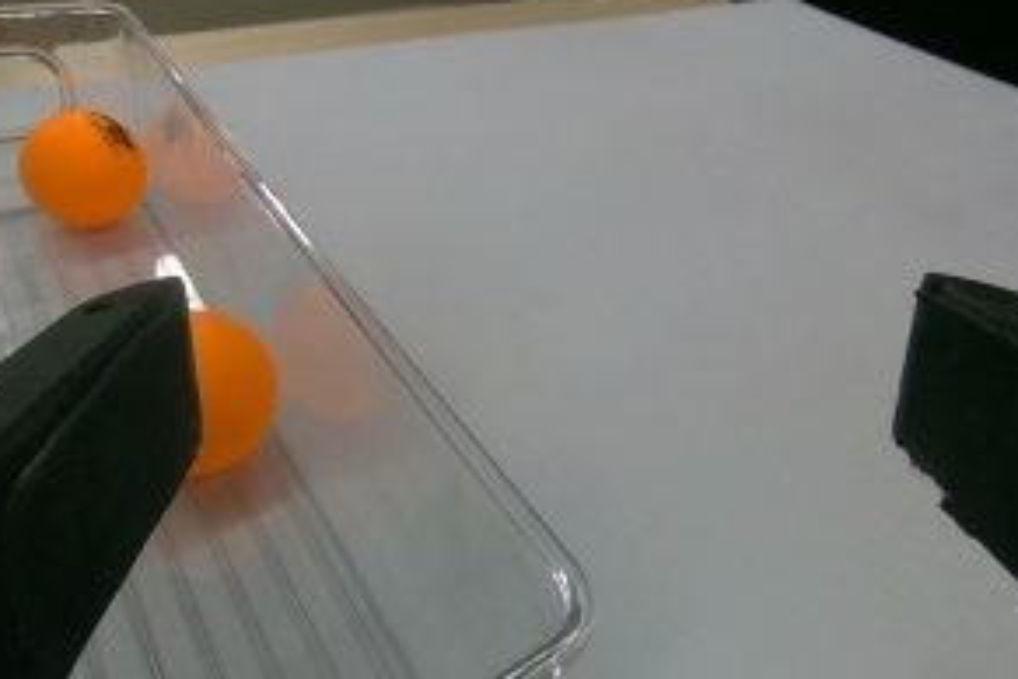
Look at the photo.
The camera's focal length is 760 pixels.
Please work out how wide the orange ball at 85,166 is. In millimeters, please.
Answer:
~38 mm
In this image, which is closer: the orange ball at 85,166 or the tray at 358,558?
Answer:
the tray
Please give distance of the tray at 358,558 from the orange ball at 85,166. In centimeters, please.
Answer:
~15.5 cm
